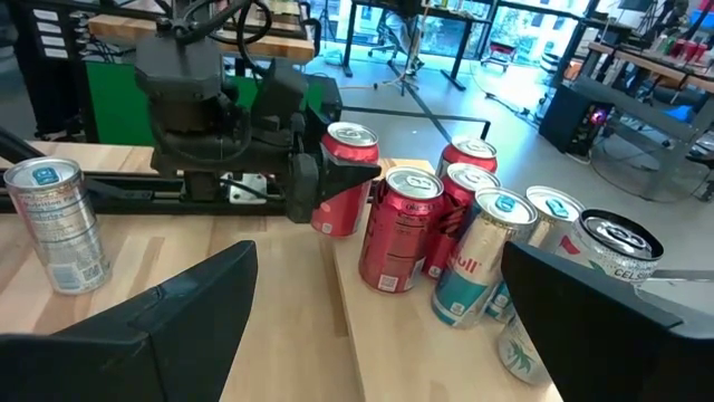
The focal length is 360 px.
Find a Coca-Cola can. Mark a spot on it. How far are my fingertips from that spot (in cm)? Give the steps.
Where the fingertips would meet: at (389, 259), depth ~ 10.9 cm
Coca-Cola can: at (407, 201), depth ~ 31.0 cm
Forward = object depth - fingertip depth = 31.0 - 10.9 = 20.1 cm
Right of the fingertips ~ 3.5 cm
Down from the fingertips ~ -1.5 cm
Straight-line distance = sqrt(forward**2 + right**2 + down**2) = sqrt(20.1**2 + 3.5**2 + (-1.5)**2) = 20.5 cm
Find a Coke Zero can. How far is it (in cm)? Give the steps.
Position in the image: (472, 151)
Edges: (440, 157), (495, 153)
Size in the image = sqrt((495 - 440)**2 + (157 - 153)**2) = 55 px
Real size ~ 6.1 cm
Distance from the camera = focal length * real size / size in the image = 360 * 6.1 / 55 = 39.9 cm
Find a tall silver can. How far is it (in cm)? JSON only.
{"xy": [46, 179], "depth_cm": 30.8}
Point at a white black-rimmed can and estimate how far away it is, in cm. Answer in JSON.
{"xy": [608, 243], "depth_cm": 23.7}
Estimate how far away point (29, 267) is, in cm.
38.7
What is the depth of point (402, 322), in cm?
34.9
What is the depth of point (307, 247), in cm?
48.1
